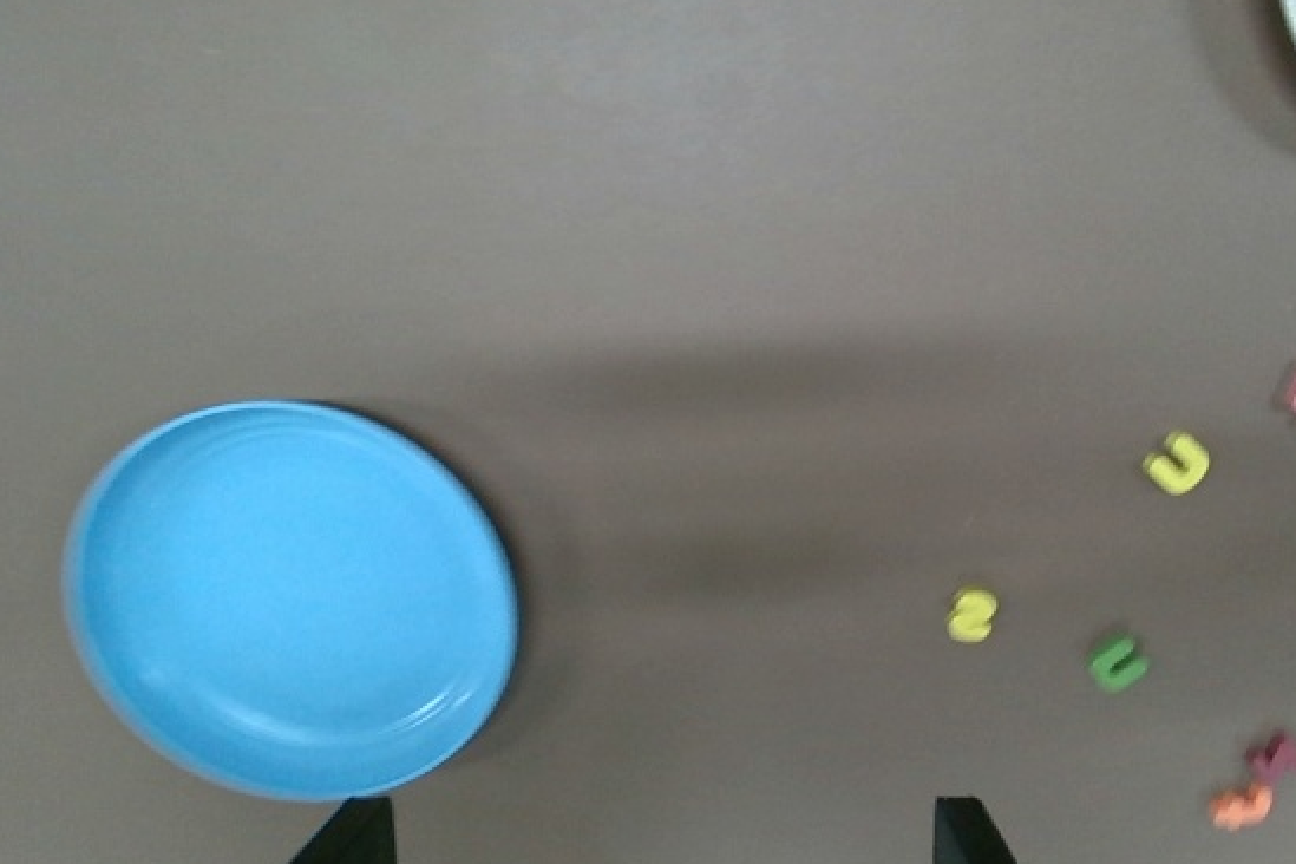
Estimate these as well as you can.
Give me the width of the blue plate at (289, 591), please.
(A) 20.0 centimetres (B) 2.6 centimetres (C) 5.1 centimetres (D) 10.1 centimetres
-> A
